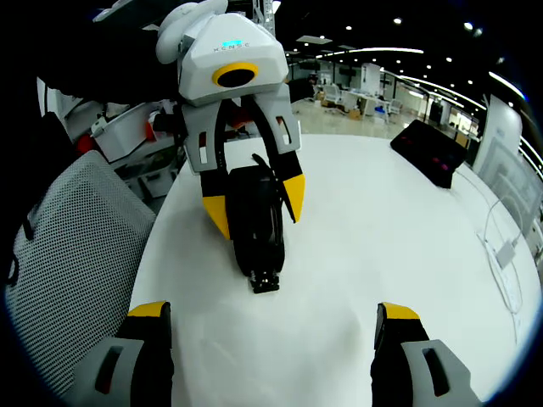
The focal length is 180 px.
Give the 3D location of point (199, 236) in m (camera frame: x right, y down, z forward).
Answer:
(-0.091, 0.026, 0.208)

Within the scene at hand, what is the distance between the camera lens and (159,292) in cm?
15.0

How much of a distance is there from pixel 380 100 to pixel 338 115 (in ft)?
3.80

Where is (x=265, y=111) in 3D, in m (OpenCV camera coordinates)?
(-0.006, -0.087, 0.133)

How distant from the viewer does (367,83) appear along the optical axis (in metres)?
3.44

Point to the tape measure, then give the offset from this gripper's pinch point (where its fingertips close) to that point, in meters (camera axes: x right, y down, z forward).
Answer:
(255, 228), offset (-0.018, -0.051, 0.019)

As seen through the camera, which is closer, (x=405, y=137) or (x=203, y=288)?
(x=203, y=288)

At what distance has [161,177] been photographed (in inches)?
46.79

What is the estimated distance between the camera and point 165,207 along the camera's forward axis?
0.851 ft

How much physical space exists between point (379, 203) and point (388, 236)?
0.212 feet

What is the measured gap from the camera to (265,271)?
15.9 centimetres

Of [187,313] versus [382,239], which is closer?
[187,313]

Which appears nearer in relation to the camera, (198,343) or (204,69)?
(204,69)

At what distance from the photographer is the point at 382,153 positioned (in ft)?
1.22

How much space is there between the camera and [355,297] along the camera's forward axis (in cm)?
14.4

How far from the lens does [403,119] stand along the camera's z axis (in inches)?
126.83

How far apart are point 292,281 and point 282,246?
0.04 m

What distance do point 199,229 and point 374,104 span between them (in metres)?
4.38
